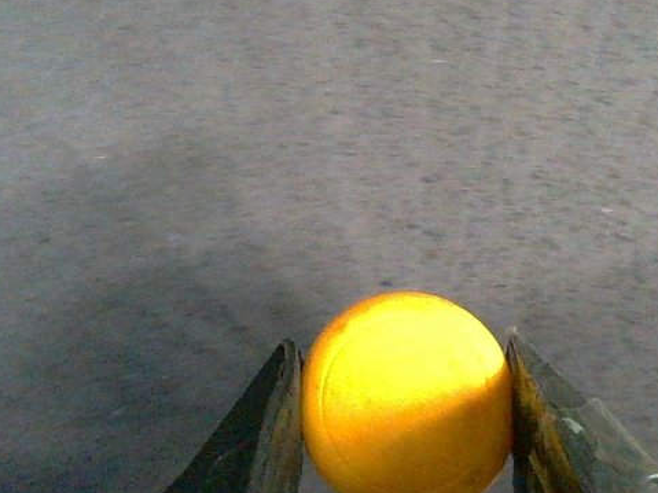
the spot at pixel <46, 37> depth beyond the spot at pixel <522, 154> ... 8.0 centimetres
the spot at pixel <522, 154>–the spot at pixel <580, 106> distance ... 4.3 centimetres
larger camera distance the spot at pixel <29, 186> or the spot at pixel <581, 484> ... The spot at pixel <29, 186>
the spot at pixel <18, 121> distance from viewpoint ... 31.6 centimetres
